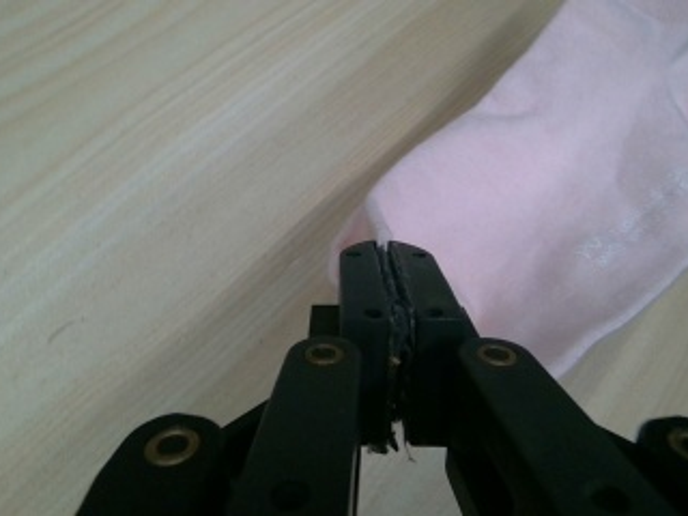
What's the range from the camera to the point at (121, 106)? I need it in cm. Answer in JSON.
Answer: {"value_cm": 16.9}
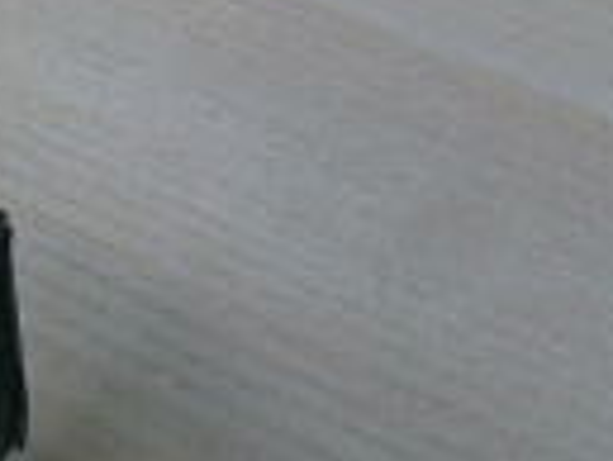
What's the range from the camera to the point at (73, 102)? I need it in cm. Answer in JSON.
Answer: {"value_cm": 12.5}
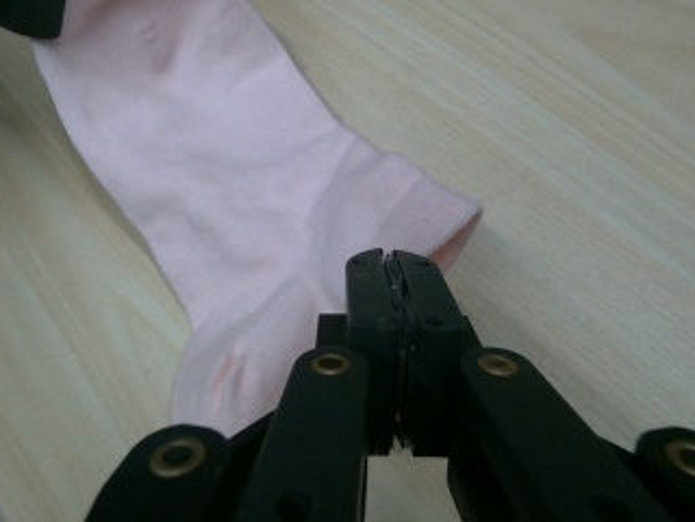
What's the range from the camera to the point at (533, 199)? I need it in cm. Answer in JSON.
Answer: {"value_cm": 14.6}
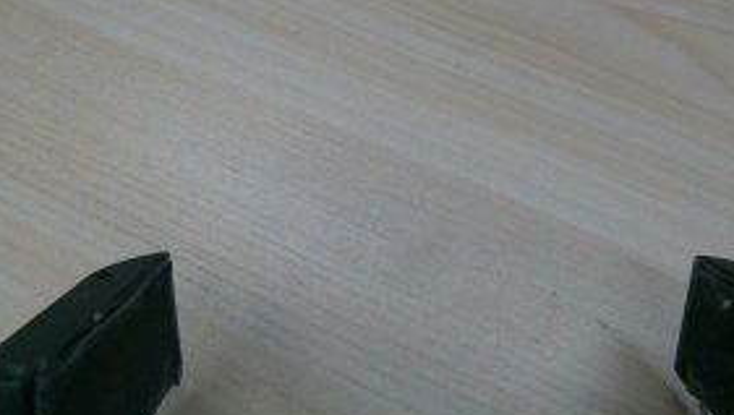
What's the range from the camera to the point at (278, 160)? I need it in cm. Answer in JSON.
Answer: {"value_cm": 12.8}
